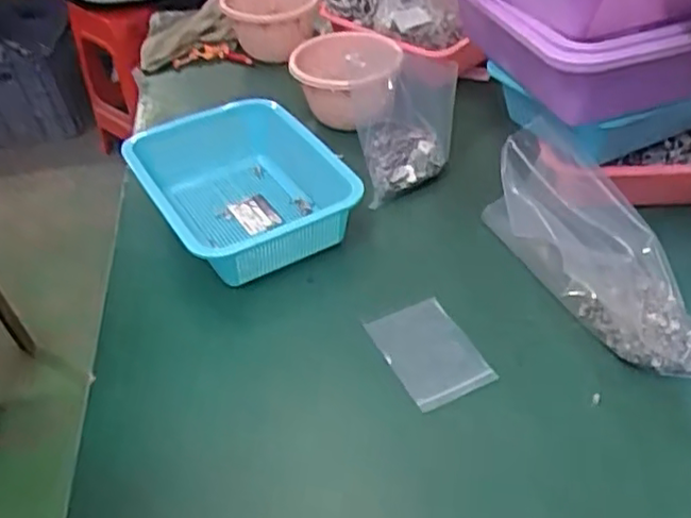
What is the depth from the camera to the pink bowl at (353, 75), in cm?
94.5
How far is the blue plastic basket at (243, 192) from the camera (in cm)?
79.9
